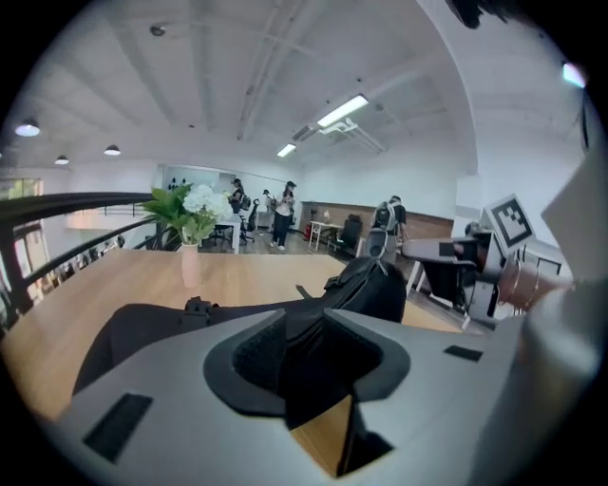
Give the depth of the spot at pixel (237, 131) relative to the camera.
Looks like 3.89 m.
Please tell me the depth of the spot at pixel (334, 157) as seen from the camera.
Depth: 4.04 m.
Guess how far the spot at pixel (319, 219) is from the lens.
Somewhere near 4.69 m.
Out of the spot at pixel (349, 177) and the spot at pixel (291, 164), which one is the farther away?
The spot at pixel (291, 164) is further.
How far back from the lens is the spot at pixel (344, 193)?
Depth: 3.76 m.
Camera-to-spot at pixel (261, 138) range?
Roughly 4.25 m.
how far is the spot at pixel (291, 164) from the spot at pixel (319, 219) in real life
It comes to 2.68 m.
